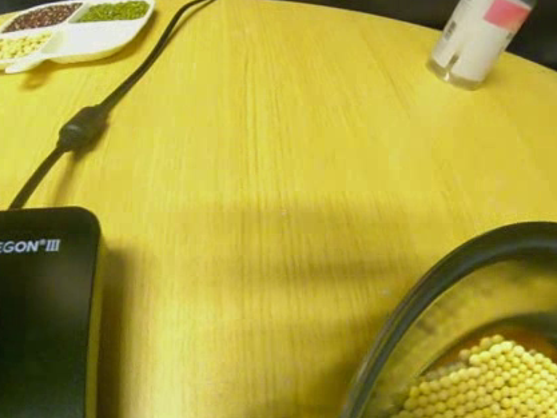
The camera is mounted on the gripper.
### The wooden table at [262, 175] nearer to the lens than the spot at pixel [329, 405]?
no

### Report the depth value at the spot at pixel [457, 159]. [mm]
306 mm

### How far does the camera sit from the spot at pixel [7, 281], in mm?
132 mm

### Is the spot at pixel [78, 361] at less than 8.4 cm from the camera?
no

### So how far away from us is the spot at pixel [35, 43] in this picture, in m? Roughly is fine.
0.31 m

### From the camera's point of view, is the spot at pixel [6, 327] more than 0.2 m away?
no

